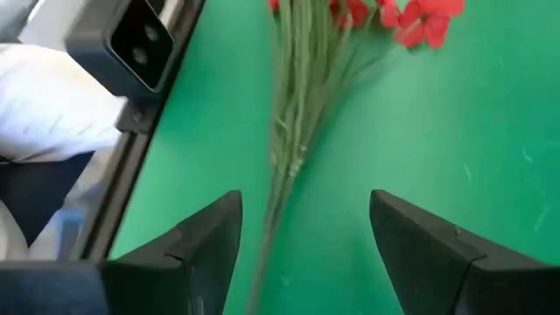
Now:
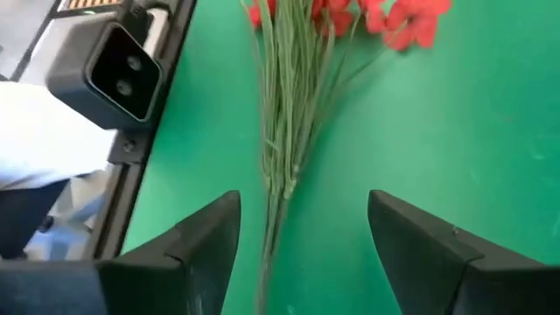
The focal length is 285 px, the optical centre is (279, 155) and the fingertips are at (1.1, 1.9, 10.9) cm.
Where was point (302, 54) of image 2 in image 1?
[318, 40]
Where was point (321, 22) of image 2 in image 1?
[338, 12]
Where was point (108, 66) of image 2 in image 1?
[126, 32]
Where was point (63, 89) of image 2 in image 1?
[81, 51]
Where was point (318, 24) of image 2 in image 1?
[335, 14]
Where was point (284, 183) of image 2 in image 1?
[291, 162]
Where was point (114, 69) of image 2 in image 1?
[131, 36]
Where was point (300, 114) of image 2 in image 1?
[311, 97]
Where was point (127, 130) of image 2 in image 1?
[136, 100]
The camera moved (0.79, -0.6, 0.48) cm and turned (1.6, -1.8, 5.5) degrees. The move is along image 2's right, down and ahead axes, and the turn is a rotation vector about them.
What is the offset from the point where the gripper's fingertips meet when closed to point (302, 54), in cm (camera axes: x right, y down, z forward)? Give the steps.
Same point in image 1: (318, 40)
Lens distortion: small
Corrected for the turn = (318, 40) rotated by (-1.6, 1.8, -5.5) degrees = (316, 45)
Parallax in x = 316 - 302 = 14 px
Pixels from centre = 316 - 279 = 37 px
Depth = (focal length * move right - pixels from centre * move ahead) / parallax = (285 * 0.79 - 37 * 0.48) / 14 = (225.15 - 17.76) / 14 = 207.39 / 14 = 14.8 cm
Right of the camera = (x - centre x) * depth / focal length = (302 - 279) * 14.8 / 285 = 1.2 cm
Down from the camera = (y - centre y) * depth / focal length = (54 - 155) * 14.8 / 285 = -5.2 cm
Offset = (right, down, depth) - fingertips = (1.2, -5.2, 14.8) - (1.1, 1.9, 10.9) = (0.1, -7.1, 3.9) cm
Between the fingers? no
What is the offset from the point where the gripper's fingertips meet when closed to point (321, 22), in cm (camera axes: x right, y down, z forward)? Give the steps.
Same point in image 1: (338, 12)
Lens distortion: small
Corrected for the turn = (338, 12) rotated by (-1.6, 1.8, -5.5) degrees = (333, 16)
Parallax in x = 333 - 321 = 12 px
Pixels from centre = 333 - 279 = 54 px
Depth = (focal length * move right - pixels from centre * move ahead) / parallax = (285 * 0.79 - 54 * 0.48) / 12 = (225.15 - 25.92) / 12 = 199.23 / 12 = 16.6 cm
Right of the camera = (x - centre x) * depth / focal length = (321 - 279) * 16.6 / 285 = 2.4 cm
Down from the camera = (y - centre y) * depth / focal length = (22 - 155) * 16.6 / 285 = -7.7 cm
Offset = (right, down, depth) - fingertips = (2.4, -7.7, 16.6) - (1.1, 1.9, 10.9) = (1.3, -9.6, 5.7) cm
Between the fingers? no
